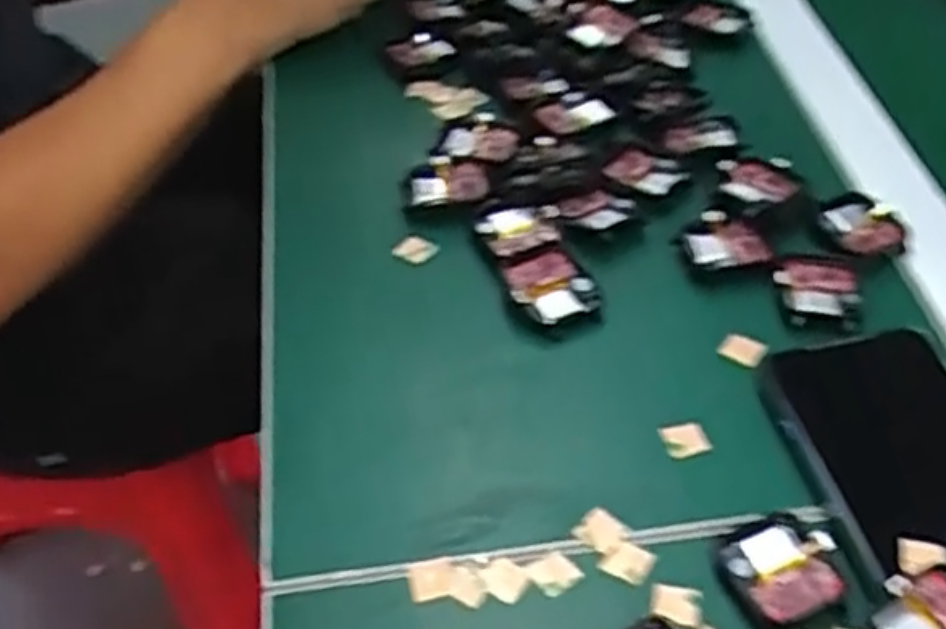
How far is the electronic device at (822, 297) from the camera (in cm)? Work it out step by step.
Edge pixels: (776, 294), (862, 295)
Real span ≈ 3.9 cm
Apparent span = √((862 − 776)² + (295 − 294)²) = 86 px
Focal length ≈ 1050 px
Depth = focal length × real span / apparent span = 1050 × 3.9 / 86 = 47.6 cm
